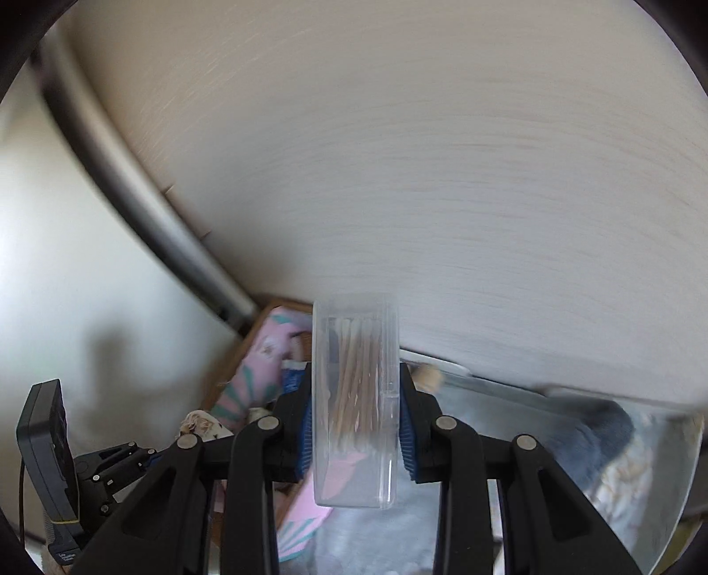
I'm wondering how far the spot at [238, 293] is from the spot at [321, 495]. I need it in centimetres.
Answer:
roughly 36.9 cm
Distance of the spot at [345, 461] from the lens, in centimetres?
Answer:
roughly 9.4 cm
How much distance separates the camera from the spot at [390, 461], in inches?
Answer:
roughly 3.5 in
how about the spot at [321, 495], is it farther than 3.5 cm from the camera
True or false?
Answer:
true
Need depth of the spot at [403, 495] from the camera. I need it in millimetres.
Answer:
roughly 247 mm
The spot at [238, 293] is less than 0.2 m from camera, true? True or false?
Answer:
false
